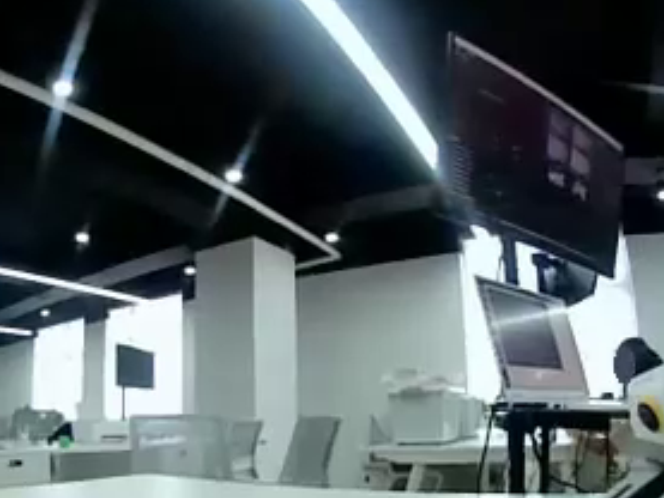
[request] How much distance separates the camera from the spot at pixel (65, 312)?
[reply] 19.8ft.
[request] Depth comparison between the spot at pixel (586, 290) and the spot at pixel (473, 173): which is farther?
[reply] The spot at pixel (586, 290).
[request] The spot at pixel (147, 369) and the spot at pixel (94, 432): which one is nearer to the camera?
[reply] The spot at pixel (94, 432).
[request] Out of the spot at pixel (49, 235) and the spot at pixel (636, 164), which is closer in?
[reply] The spot at pixel (636, 164).
